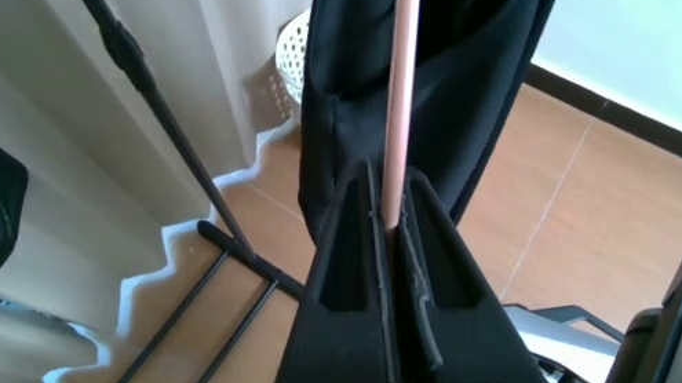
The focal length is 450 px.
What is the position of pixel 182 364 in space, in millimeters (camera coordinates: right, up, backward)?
(-392, -429, -1117)

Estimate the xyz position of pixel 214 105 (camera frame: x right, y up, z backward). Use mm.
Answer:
(-292, 200, -1050)

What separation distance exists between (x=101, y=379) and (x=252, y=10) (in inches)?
37.69

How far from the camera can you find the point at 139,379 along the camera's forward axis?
110.5 cm

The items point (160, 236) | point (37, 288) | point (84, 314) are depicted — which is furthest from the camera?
point (160, 236)

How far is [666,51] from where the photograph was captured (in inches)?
45.76

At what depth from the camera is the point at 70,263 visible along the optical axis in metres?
0.95

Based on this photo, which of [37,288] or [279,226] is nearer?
[37,288]

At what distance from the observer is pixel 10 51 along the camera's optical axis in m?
0.65

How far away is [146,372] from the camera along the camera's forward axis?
1.11m

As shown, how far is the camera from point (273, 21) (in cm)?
110.6

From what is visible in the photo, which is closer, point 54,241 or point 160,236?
point 54,241

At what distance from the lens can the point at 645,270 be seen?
1.19m

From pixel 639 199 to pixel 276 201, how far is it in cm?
105.3

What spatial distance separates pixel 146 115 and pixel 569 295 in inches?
43.15

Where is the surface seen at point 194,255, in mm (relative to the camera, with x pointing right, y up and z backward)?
(-401, -176, -1248)

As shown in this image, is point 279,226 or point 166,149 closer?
point 166,149

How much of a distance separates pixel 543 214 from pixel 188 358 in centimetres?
103.0

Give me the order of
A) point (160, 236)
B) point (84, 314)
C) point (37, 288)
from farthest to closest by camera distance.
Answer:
point (160, 236) → point (84, 314) → point (37, 288)

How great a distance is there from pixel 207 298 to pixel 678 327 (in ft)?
3.53

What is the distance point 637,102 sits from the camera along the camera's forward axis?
1.32 meters

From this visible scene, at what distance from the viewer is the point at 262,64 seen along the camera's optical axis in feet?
3.78

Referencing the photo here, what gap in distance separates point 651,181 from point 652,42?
401mm
